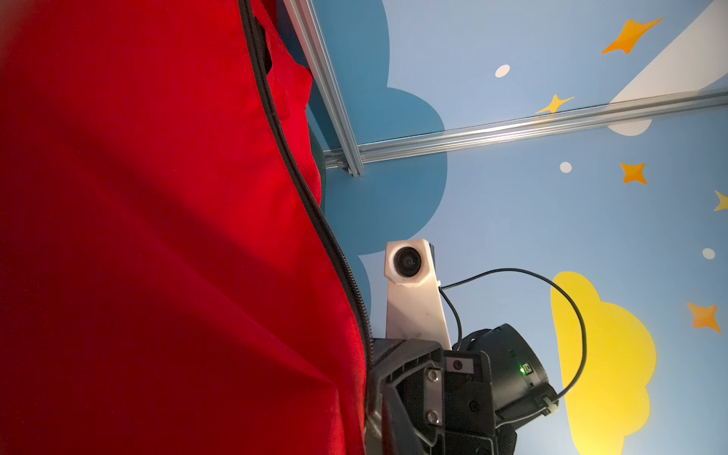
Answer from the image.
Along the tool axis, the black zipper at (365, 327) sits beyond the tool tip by 0.9 cm.
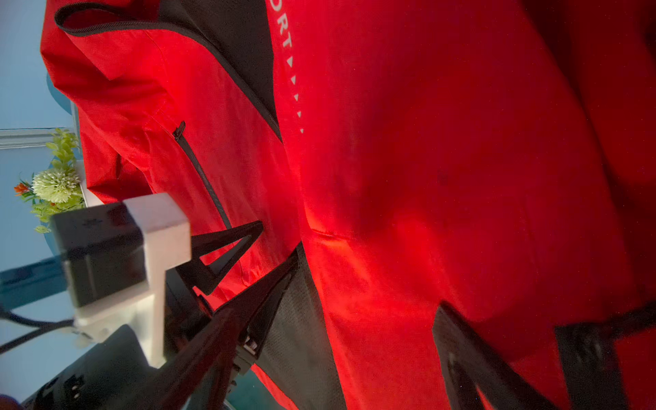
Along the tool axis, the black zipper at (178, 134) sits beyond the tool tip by 27.0 cm.
